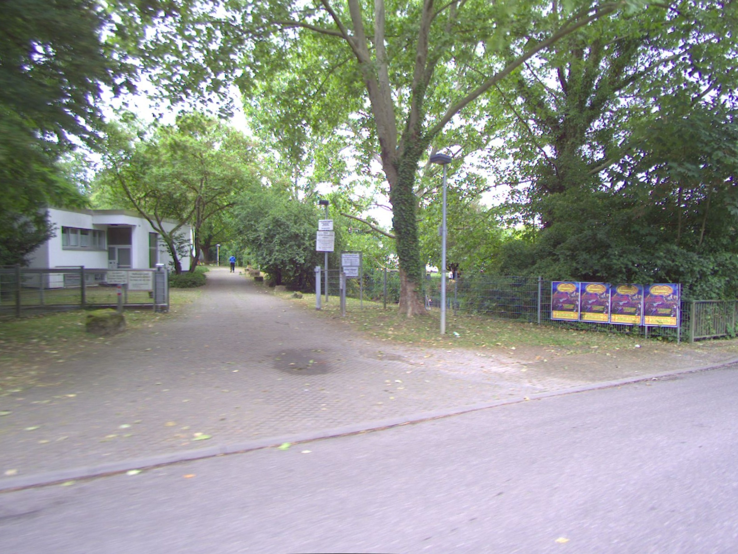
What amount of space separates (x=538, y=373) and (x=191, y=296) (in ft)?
49.1

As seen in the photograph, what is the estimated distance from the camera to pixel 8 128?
4.57 meters

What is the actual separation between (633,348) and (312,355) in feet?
22.3

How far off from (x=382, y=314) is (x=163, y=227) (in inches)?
900

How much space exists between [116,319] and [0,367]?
13.1 feet

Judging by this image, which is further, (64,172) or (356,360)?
(64,172)

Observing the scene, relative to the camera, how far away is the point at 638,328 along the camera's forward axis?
39.0ft

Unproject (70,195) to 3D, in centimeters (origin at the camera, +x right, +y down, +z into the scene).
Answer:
(-875, -229, 1287)

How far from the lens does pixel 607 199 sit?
559 inches

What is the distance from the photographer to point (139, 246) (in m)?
27.2

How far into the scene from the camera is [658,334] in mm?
11695

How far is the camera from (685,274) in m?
11.2

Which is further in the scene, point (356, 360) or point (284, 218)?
point (284, 218)

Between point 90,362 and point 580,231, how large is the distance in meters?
11.5

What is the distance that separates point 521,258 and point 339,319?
6362 millimetres

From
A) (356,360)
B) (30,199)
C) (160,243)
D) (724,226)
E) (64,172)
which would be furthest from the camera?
(64,172)

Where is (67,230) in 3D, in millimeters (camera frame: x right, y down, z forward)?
(-16491, -2459, 24006)

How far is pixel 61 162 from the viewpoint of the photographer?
2339 inches

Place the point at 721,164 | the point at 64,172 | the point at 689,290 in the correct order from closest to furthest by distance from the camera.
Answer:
the point at 721,164 → the point at 689,290 → the point at 64,172

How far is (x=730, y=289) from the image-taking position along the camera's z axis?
13.4 meters

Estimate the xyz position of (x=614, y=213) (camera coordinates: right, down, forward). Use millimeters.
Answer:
(6351, -1567, 12183)

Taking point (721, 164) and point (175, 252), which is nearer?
point (721, 164)

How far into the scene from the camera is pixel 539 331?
1126 centimetres
